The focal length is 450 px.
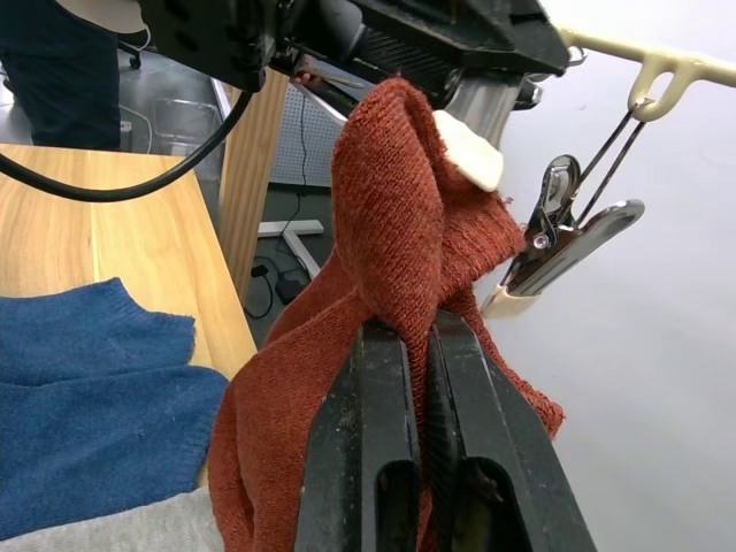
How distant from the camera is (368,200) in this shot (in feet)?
0.258

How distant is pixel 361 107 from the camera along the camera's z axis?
0.078 metres

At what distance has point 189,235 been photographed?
16.35 inches

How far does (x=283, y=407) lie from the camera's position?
0.118 m

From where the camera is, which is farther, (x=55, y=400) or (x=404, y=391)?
(x=55, y=400)

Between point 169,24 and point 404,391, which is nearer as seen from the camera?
point 404,391

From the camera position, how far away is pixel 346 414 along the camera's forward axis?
68 mm

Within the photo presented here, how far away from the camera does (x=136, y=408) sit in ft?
0.869

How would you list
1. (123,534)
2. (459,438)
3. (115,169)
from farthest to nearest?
1. (115,169)
2. (123,534)
3. (459,438)

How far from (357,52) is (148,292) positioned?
0.277m

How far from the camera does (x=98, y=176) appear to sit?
0.443m

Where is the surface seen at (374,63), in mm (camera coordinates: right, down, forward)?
(1, -67, 142)

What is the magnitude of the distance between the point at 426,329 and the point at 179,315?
0.949 feet

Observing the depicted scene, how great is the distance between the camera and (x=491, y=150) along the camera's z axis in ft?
0.352

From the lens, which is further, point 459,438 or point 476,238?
point 476,238

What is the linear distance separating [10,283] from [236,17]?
296mm

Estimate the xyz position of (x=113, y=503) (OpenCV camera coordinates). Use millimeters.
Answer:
(-129, 113, 223)

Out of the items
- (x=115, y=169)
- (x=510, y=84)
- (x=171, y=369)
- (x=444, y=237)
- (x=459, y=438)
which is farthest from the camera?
(x=115, y=169)

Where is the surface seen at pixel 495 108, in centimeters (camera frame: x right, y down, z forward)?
(3.7, -5.1, 13.5)

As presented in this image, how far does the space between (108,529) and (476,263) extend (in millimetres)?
222

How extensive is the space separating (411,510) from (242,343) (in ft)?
0.967

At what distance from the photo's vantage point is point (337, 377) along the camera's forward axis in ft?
0.240

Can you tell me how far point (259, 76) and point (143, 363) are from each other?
0.717 feet
